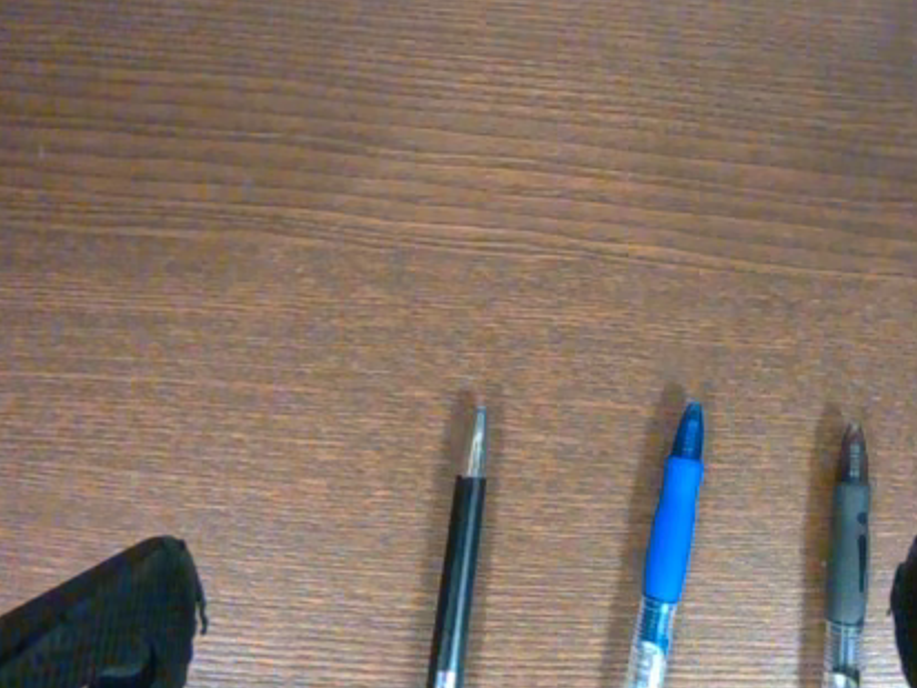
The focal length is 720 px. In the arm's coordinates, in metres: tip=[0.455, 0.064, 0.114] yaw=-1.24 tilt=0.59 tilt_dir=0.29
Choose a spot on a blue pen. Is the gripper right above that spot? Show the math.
Blue pen: pixel (673, 527)
Going straight down, the gripper lands at: (542, 485)
Offset right in the picture ≈ 0.038 m
Offset up in the picture ≈ -0.010 m
Picture right, in the arm's axes = (cos(yaw), sin(yaw)) = (cos(-1.24), sin(-1.24)) = (0.325, -0.946)
Picture up, in the arm's axes = (-sin(yaw), cos(yaw)) = (0.946, 0.325)
Move = offset right * picture right + offset up * picture up = 0.038 * (0.325, -0.946) + (-0.010) * (0.946, 0.325) = (0.003, -0.039) m
Goal = tip + move = (0.455, 0.064) + (0.003, -0.039) = (0.458, 0.025) m
Distance to move = sqrt(0.003^2 + (-0.039)^2) = 0.039 m
Lined up (within 0.02 m)? 0.039 >= 0.02, so no
